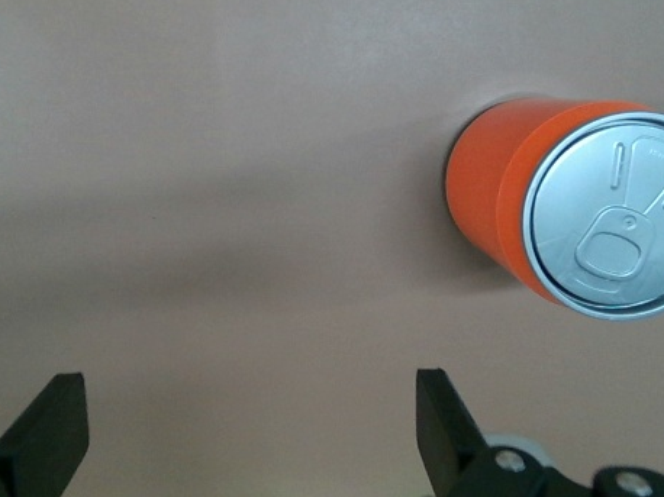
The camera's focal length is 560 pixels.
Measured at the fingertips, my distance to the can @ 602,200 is 0.372 meters.
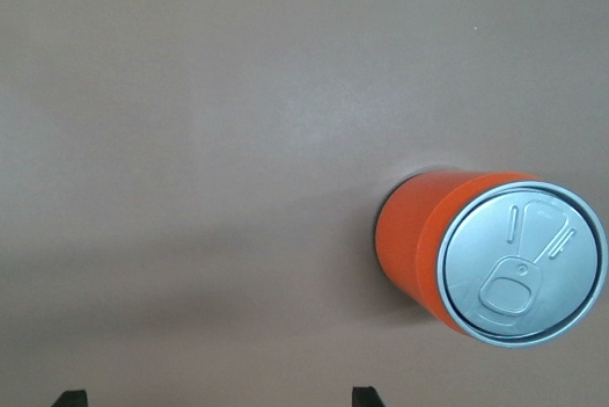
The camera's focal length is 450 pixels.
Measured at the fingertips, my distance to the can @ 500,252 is 0.372 meters.
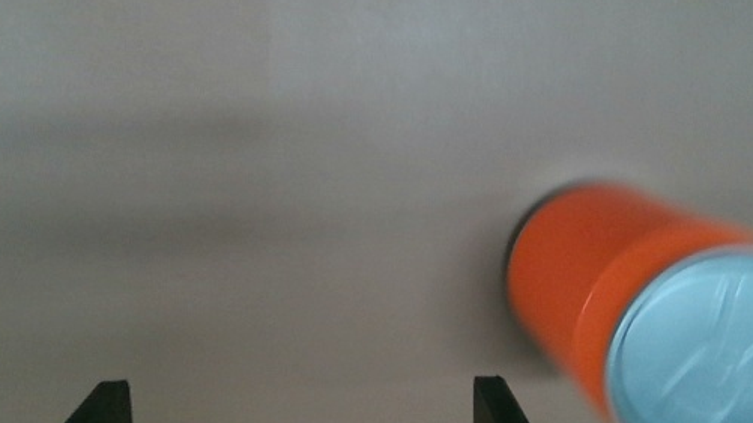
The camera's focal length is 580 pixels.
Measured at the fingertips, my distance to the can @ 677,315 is 0.342 meters.
